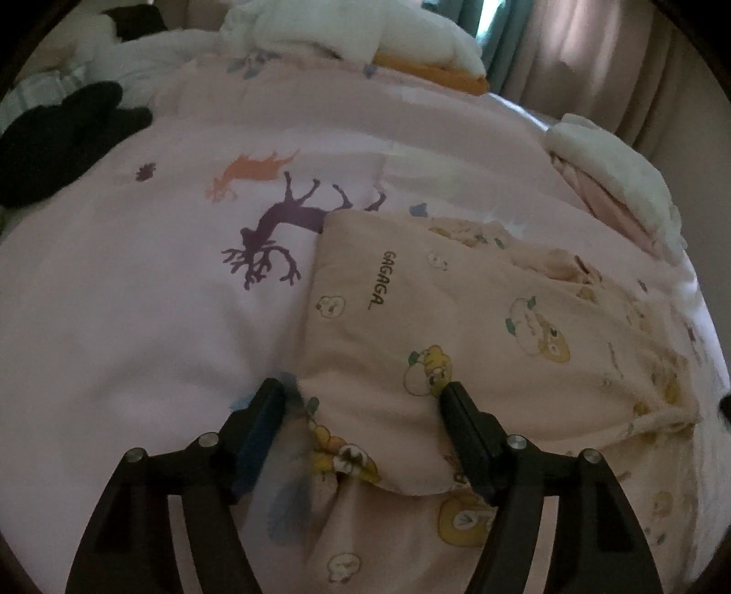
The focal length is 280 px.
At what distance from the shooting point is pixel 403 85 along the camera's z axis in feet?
1.047

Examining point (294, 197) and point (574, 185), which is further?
point (574, 185)

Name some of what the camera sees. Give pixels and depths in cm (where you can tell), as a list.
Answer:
- pink bedsheet (137,297): 11.8 cm
- small peach garment (457,329): 12.4 cm
- black garment (59,137)

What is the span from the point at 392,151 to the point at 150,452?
30.1 cm

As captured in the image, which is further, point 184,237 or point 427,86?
point 427,86

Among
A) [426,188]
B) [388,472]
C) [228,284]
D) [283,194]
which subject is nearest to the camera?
[388,472]

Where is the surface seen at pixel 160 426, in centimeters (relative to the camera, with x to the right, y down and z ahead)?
(-8.4, 4.7, 8.8)

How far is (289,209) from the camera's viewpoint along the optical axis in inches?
7.25

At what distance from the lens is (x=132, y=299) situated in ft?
0.382

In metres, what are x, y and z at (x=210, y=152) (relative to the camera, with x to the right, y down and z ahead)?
(-0.154, -0.161, 0.221)

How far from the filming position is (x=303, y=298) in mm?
142

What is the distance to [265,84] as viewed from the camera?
1.008ft

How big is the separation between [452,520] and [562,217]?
1.051 feet

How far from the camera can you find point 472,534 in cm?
7.8

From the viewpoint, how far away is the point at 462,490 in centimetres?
9.1

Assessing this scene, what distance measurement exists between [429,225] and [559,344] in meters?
0.110

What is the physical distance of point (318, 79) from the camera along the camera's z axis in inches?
12.23

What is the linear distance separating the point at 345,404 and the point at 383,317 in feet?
0.133
